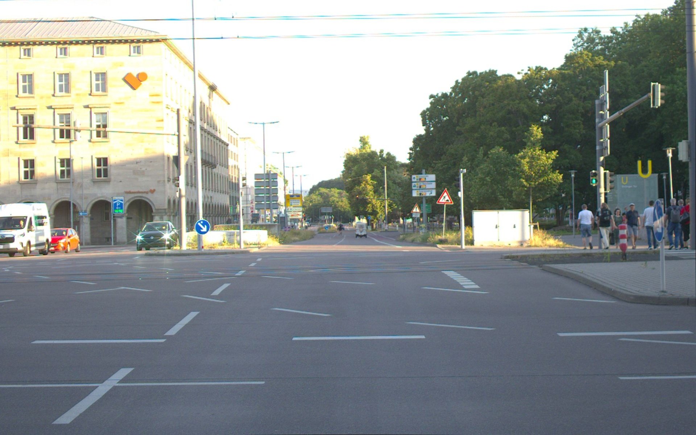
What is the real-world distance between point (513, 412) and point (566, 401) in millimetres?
576

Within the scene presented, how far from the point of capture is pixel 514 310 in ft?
55.4

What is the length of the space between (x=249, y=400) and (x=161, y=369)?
2226 millimetres

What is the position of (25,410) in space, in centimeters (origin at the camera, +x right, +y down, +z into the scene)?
(-240, 147, 932)

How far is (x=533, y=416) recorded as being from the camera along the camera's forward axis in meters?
8.83

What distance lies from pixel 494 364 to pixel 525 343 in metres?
1.68

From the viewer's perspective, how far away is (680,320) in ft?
49.7

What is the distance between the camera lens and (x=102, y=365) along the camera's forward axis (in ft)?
38.9

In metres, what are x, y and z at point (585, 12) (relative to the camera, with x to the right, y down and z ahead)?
(5.26, -4.38, 27.25)

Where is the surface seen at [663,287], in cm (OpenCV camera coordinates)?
(475, 110, 1855)

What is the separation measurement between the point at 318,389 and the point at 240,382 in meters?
0.83

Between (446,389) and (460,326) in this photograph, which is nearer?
(446,389)

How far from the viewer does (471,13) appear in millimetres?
27164

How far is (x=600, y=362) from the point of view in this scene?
11664 millimetres

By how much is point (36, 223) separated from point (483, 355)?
171ft

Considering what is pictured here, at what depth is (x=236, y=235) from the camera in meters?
58.7

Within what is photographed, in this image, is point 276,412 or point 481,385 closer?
point 276,412

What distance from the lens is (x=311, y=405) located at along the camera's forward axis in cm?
952

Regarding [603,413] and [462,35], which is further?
[462,35]

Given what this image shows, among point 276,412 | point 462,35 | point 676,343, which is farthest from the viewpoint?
point 462,35

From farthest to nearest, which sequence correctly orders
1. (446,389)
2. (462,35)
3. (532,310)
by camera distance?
(462,35) → (532,310) → (446,389)

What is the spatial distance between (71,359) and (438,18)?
16.7 metres

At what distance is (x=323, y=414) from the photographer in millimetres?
9006
